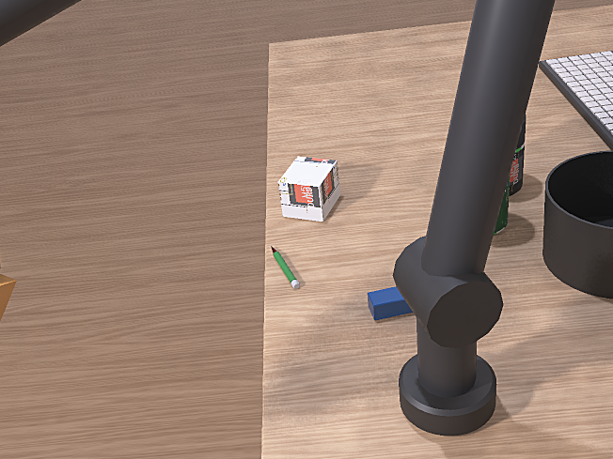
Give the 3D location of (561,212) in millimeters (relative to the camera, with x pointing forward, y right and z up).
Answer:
(902, 279, 18)

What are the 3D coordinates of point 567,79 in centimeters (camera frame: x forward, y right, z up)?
(134.2, 42.3, 24.4)

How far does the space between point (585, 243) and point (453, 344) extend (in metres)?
0.26

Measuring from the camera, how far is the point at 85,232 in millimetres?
2716

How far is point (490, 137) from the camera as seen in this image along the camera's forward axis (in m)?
0.63

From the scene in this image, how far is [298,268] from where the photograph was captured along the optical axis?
102.3cm

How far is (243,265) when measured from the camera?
2.47m

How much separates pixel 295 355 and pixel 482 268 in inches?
10.59

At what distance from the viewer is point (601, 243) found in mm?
880

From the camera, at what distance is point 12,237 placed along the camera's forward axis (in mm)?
2734

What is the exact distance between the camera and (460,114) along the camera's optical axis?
637mm

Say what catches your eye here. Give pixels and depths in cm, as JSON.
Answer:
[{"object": "box", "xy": [309, 189], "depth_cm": 108.0}, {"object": "pen", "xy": [286, 268], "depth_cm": 101.1}]

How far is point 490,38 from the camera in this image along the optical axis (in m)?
0.60

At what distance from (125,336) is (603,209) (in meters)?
1.53
